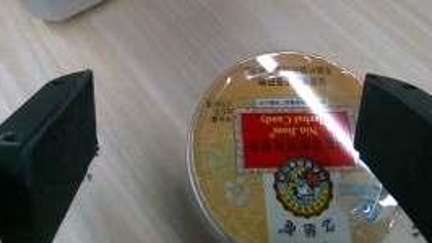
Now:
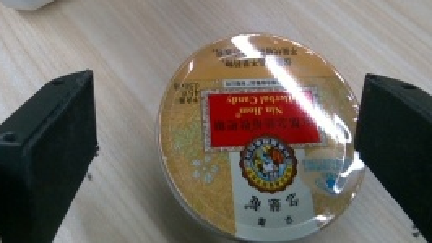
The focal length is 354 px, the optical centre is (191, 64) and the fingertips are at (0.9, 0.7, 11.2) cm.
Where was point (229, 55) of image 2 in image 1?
[263, 73]
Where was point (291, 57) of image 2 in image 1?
[325, 76]
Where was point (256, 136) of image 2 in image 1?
[290, 157]
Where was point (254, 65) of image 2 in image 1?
[287, 84]
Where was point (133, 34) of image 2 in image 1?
[162, 48]
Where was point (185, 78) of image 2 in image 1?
[218, 96]
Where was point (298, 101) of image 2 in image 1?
[332, 122]
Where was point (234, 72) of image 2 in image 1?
[267, 90]
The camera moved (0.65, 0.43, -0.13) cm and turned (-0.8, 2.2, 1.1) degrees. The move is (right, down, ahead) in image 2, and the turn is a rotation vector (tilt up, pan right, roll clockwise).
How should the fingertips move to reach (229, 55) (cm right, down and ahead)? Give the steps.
Match in image 1: (263, 73)
Lens distortion: small
Corrected for the turn = (263, 73) rotated by (0.8, -2.2, -1.1) degrees = (249, 67)
Parallax in x = 249 - 229 = 20 px
Pixels from centre = 249 - 191 = 58 px
Depth = (focal length · move right - pixels from centre · move ahead) / parallax = (354 · 0.65 - 58 · (-0.13)) / 20 = (230.1 - (-7.54)) / 20 = 237.64 / 20 = 11.9 cm
Right of the camera = (x - centre x) · depth / focal length = (229 - 191) · 11.9 / 354 = 1.3 cm
Down from the camera = (y - centre y) · depth / focal length = (55 - 64) · 11.9 / 354 = -0.3 cm
From the fingertips = (right, down, depth) - fingertips = (1.3, -0.3, 11.9) - (0.9, 0.7, 11.2) = (0.4, -1.0, 0.7) cm
Is that point where the fingertips would close? maybe
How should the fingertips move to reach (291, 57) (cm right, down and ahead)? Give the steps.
Match in image 1: (325, 76)
Lens distortion: small
Corrected for the turn = (325, 76) rotated by (0.8, -2.2, -1.1) degrees = (310, 69)
Parallax in x = 310 - 291 = 19 px
Pixels from centre = 310 - 191 = 119 px
Depth = (focal length · move right - pixels from centre · move ahead) / parallax = (354 · 0.65 - 119 · (-0.13)) / 19 = (230.1 - (-15.47)) / 19 = 245.57 / 19 = 12.9 cm
Right of the camera = (x - centre x) · depth / focal length = (291 - 191) · 12.9 / 354 = 3.6 cm
Down from the camera = (y - centre y) · depth / focal length = (57 - 64) · 12.9 / 354 = -0.3 cm
From the fingertips = (right, down, depth) - fingertips = (3.6, -0.3, 12.9) - (0.9, 0.7, 11.2) = (2.7, -1.0, 1.7) cm
Is that point where the fingertips would close? no
